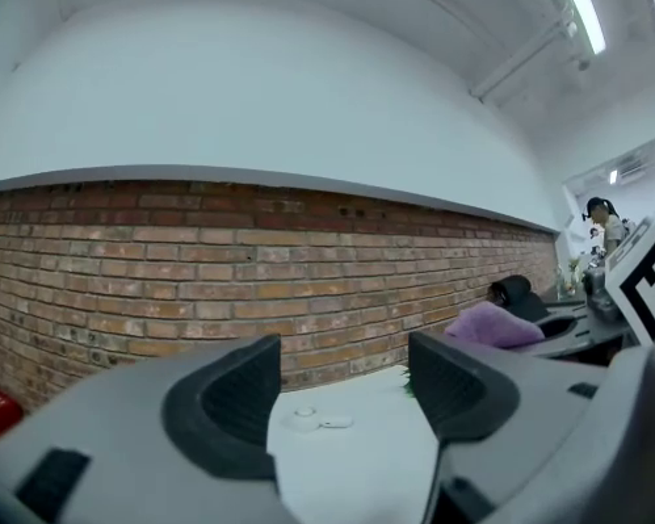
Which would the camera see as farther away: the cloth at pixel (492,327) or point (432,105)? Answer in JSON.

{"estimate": "point (432,105)"}

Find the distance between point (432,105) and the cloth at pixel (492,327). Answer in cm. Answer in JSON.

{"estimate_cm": 133.8}

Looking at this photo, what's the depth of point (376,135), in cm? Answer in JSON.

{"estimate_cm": 67.8}

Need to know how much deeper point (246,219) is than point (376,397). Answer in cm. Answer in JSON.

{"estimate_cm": 11.9}

